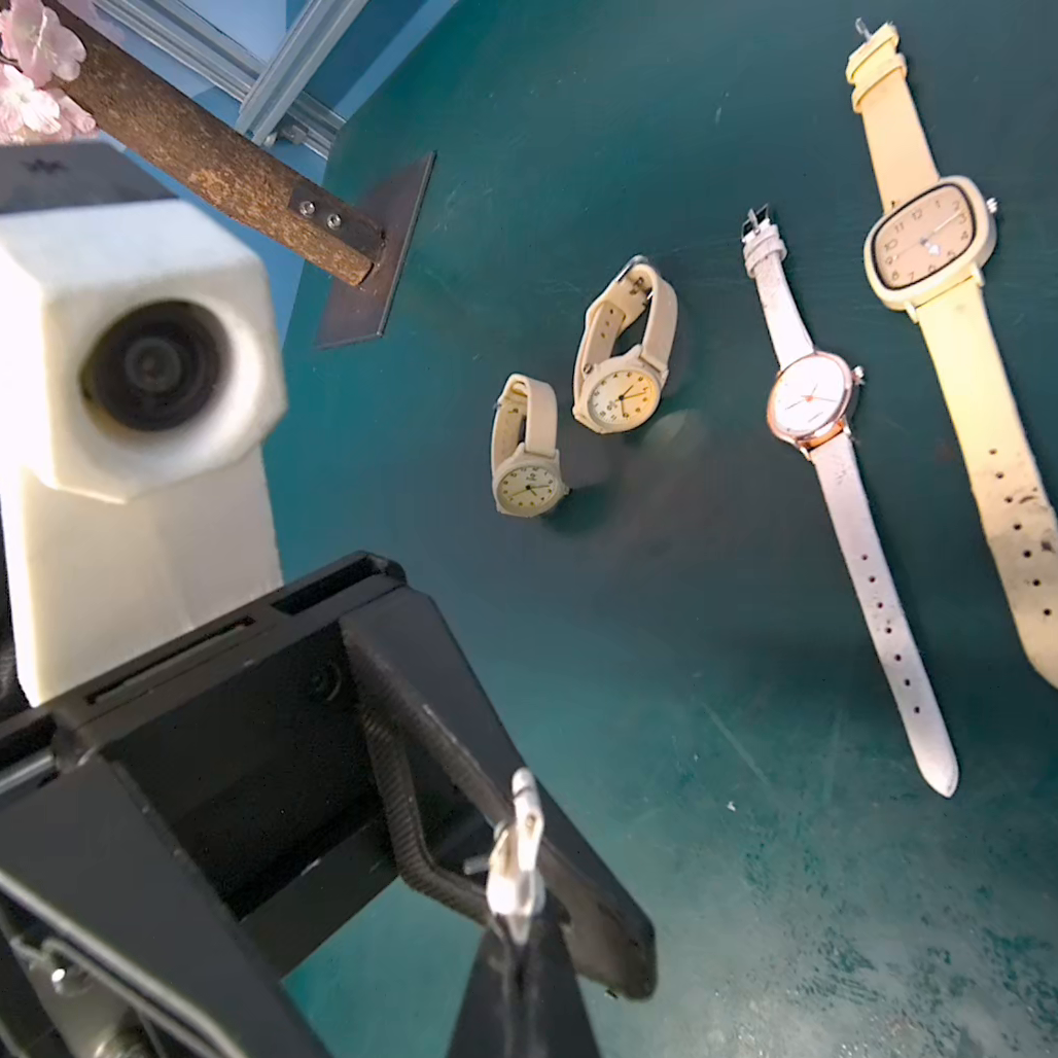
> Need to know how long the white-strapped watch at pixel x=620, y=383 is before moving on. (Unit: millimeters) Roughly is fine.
about 74 millimetres
